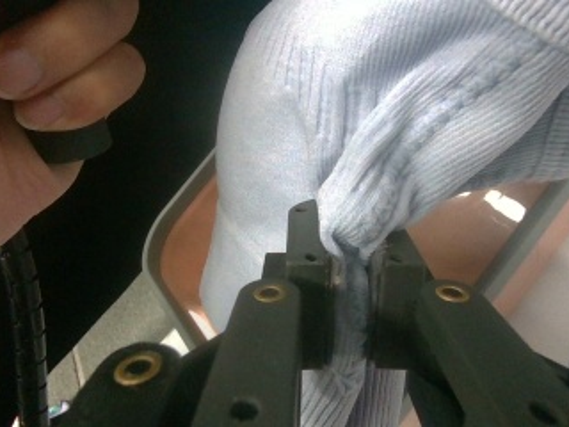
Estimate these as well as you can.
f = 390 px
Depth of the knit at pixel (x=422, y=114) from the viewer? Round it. 0.09 m
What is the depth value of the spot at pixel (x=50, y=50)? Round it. 0.10 m
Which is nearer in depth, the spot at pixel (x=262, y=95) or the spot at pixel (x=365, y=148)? the spot at pixel (x=365, y=148)
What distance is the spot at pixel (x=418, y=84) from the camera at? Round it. 0.09 m
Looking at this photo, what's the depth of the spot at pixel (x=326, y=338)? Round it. 0.08 m
